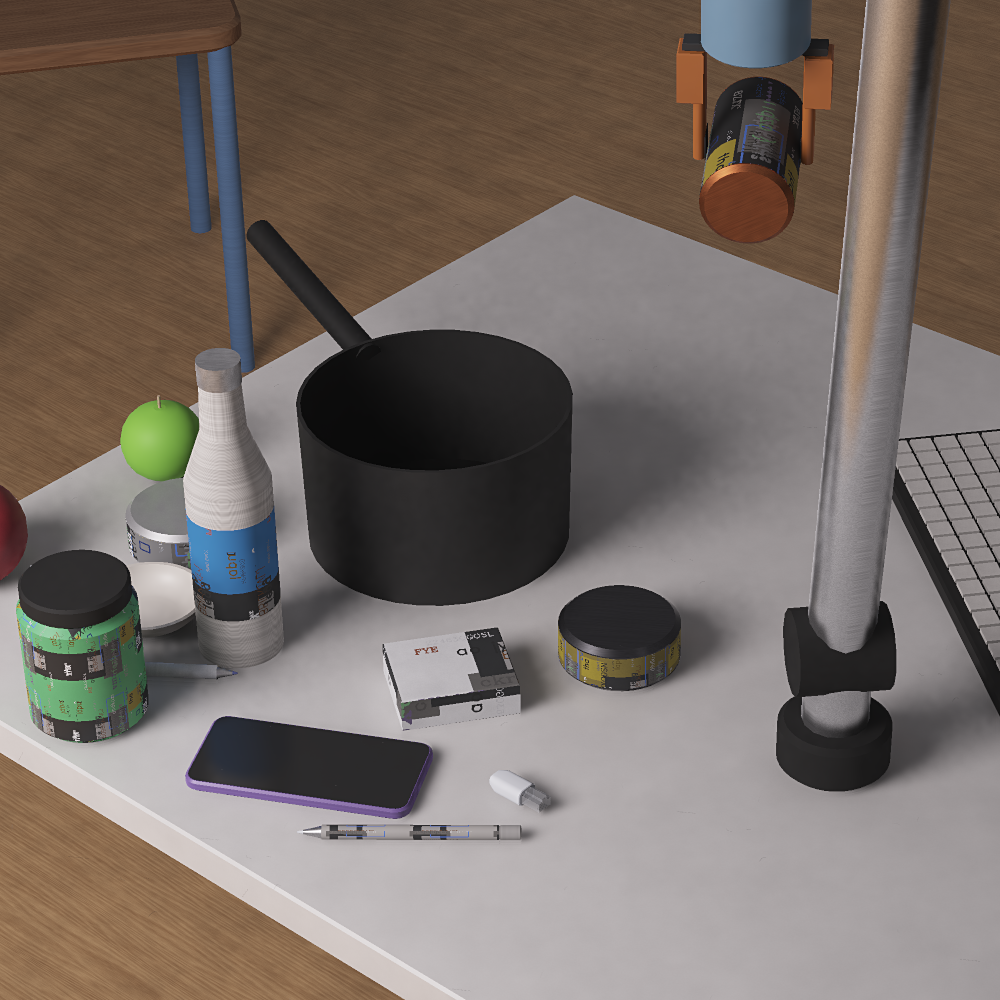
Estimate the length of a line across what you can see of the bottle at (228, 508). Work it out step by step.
Real span ≈ 5.9 cm
Edges: (186, 512), (273, 504)
Span in the image = √((273 − 186)² + (512 − 504)²) = 87 px
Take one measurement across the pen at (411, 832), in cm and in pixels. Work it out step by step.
Real span ≈ 14.3 cm
Edges: (297, 832), (521, 832)
Span in the image = 521 − 297 = 224 px
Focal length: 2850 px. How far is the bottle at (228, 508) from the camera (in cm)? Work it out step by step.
Distance from the camera = focal length × real span / span in the image = 2850 × 5.9 / 87 = 193.3 cm
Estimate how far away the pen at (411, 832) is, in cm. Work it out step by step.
Distance from the camera = focal length × real span / span in the image = 2850 × 14.3 / 224 = 181.9 cm
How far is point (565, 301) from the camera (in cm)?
241.0
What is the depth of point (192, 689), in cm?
196.3
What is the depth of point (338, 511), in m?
2.03
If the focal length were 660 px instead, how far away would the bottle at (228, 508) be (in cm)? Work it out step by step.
Distance from the camera = focal length × real span / span in the image = 660 × 5.9 / 87 = 44.8 cm
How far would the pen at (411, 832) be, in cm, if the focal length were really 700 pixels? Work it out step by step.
Distance from the camera = focal length × real span / span in the image = 700 × 14.3 / 224 = 44.7 cm
